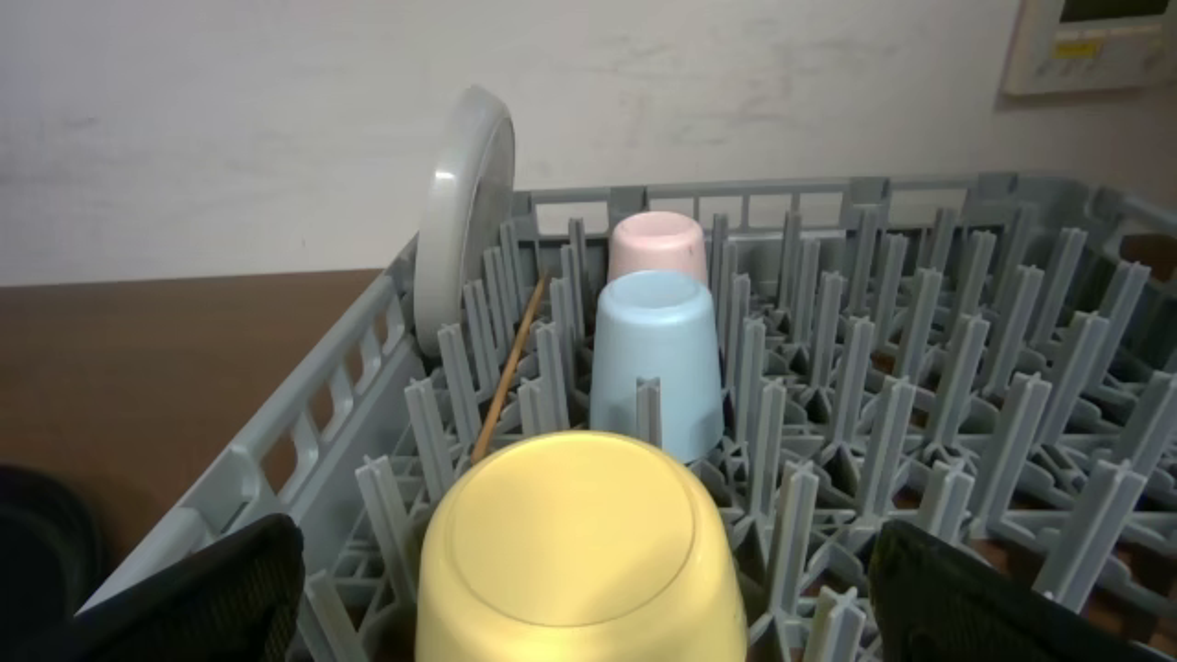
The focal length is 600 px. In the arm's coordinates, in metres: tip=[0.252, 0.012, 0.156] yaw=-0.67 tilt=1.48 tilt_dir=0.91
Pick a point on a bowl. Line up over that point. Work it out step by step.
Bowl: pixel (580, 541)
Where the gripper would land: below the picture
Error right in the picture ~ -0.006 m
Error up in the picture ~ 0.062 m
Picture right, in the arm's axes = (cos(yaw), sin(yaw)) = (cos(-0.67), sin(-0.67)) = (0.784, -0.621)
Picture up, in the arm's axes = (-sin(yaw), cos(yaw)) = (0.621, 0.784)
Move = error right * picture right + error up * picture up = -0.006 * (0.784, -0.621) + 0.062 * (0.621, 0.784) = (0.034, 0.052) m
Goal = tip + move = (0.252, 0.012) + (0.034, 0.052) = (0.286, 0.064) m
Distance to move = sqrt(0.034**2 + 0.052**2) = 0.062 m
Lined up before moving (within 0.02 m)? 0.062 >= 0.02, so no
